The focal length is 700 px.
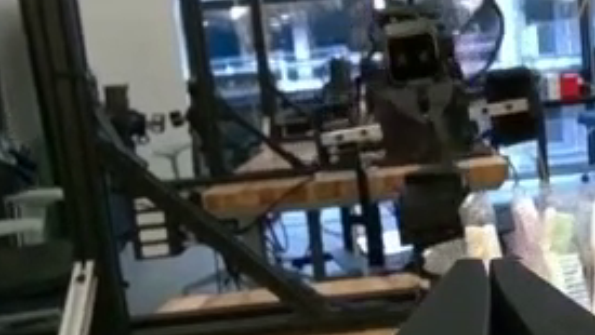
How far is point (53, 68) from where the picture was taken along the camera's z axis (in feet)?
2.47

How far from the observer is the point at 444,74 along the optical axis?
55.8 centimetres

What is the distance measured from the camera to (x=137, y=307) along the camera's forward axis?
85.7cm

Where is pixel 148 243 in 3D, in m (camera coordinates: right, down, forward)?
(-0.380, 0.200, 1.962)

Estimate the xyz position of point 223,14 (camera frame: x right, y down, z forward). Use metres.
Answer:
(-0.373, -0.822, 3.938)

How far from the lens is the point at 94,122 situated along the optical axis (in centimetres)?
76.0

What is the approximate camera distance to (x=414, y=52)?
0.57 m

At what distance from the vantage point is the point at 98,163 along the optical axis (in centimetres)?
76.4

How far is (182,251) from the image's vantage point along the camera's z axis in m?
1.96

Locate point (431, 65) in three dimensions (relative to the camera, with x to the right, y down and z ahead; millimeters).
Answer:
(108, -82, 560)

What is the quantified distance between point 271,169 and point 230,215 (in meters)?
0.21

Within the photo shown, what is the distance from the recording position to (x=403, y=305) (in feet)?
2.48

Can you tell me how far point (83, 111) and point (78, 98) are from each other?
0.01 m

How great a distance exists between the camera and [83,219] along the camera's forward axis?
0.77 metres
